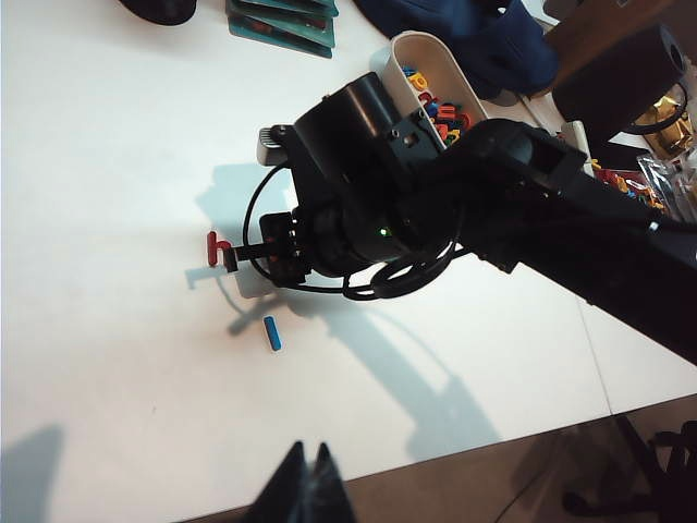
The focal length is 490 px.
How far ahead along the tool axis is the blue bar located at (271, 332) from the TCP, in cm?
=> Something like 29.8 centimeters.
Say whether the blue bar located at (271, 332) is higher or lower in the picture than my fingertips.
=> The blue bar located at (271, 332) is higher in the picture.
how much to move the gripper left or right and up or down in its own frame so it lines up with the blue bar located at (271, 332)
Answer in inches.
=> You'd move 2.8 inches left and 7.7 inches down.
